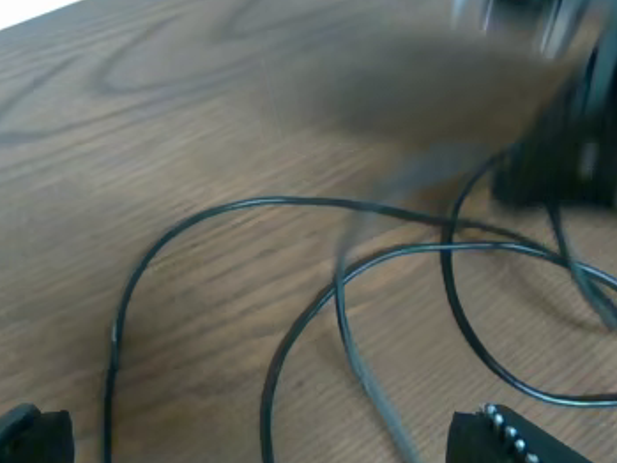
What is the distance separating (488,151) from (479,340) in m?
0.14

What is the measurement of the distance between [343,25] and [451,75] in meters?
0.10

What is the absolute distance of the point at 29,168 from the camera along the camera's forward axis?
1.198 ft

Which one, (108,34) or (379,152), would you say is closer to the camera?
(379,152)

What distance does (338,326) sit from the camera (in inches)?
12.57

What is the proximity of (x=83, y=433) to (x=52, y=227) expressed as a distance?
0.13 m

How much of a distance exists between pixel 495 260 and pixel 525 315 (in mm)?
37

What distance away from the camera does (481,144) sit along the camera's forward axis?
0.40 metres

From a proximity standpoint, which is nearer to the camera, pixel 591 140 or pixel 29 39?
pixel 591 140

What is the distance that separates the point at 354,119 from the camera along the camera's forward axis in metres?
0.41

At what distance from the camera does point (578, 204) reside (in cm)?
25.8

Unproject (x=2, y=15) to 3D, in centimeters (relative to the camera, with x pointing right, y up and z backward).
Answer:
(-23.9, 16.9, -43.0)

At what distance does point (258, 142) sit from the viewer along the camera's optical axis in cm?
39.0

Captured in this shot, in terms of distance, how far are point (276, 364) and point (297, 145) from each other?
0.15 metres

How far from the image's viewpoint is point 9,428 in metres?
0.08

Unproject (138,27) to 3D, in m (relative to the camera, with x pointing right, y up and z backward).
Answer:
(-0.136, 0.163, -0.448)

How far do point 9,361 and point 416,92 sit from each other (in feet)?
1.05

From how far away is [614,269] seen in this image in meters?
0.35

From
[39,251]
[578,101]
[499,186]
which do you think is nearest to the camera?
[578,101]

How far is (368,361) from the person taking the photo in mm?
309

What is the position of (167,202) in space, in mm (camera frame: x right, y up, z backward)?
(-90, 18, -358)

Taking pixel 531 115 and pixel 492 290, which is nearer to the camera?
pixel 492 290

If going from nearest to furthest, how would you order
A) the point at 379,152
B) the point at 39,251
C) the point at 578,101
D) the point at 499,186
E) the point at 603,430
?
the point at 578,101 < the point at 499,186 < the point at 603,430 < the point at 39,251 < the point at 379,152
